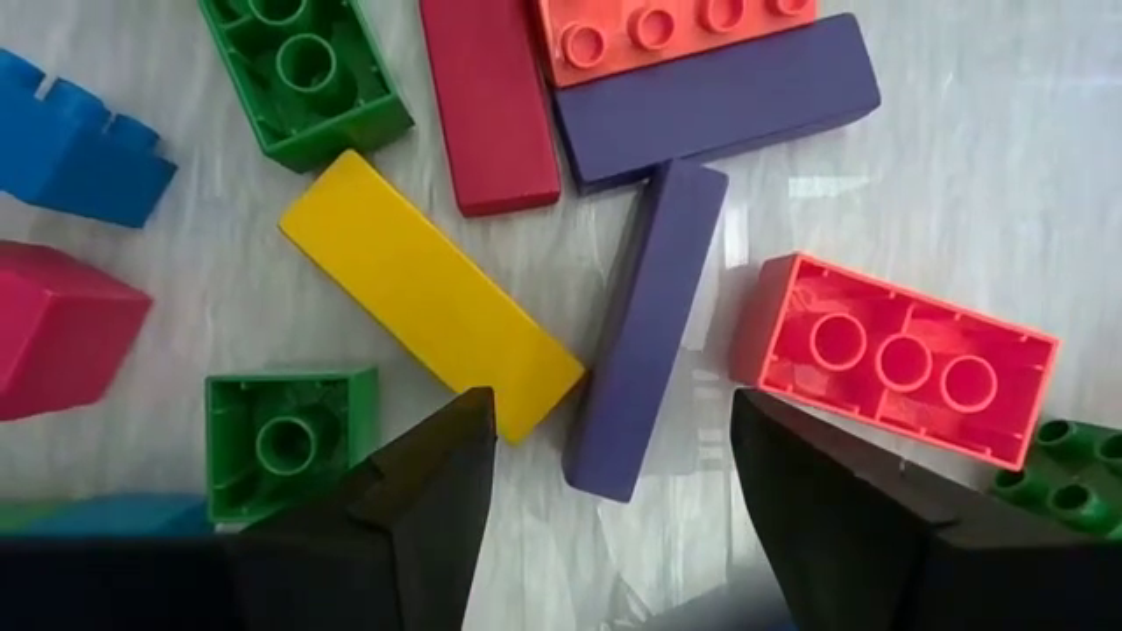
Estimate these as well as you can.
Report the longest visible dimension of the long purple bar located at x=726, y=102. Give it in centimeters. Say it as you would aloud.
Eight centimetres

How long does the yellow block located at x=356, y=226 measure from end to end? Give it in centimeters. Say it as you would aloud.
Eight centimetres

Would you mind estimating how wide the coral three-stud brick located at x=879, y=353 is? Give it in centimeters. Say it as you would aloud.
Three centimetres

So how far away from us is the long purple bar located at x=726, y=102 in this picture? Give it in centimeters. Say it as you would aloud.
Thirteen centimetres

